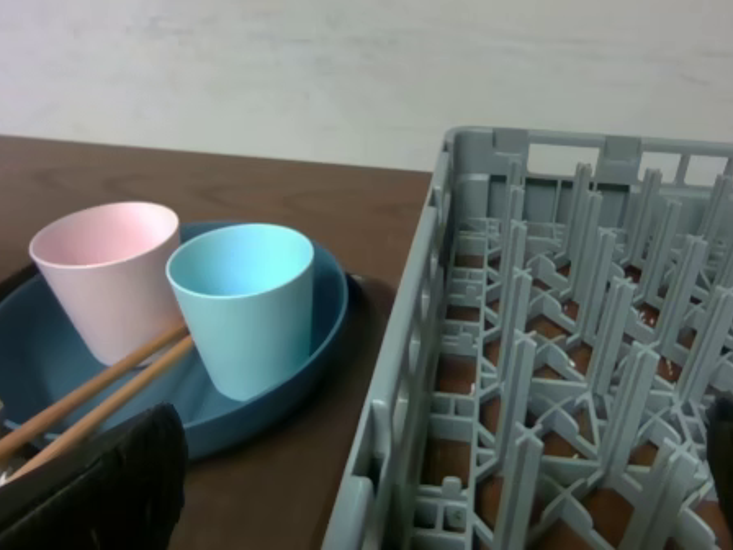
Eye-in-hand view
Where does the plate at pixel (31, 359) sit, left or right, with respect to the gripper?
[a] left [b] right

[a]

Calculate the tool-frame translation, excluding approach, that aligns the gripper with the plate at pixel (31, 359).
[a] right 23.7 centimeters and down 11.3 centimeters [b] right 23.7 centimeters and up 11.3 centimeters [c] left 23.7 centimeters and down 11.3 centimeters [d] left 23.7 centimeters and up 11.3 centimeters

[c]

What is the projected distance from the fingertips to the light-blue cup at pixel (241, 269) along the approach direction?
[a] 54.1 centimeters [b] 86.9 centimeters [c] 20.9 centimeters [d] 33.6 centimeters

[c]

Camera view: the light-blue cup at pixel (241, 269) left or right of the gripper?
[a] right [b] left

[b]

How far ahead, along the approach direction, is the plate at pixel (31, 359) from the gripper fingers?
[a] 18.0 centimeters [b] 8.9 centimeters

[a]

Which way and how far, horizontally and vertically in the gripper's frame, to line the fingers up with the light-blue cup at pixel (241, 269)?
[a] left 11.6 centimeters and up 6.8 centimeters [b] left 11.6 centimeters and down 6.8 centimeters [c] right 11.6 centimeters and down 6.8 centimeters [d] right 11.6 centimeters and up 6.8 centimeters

[b]

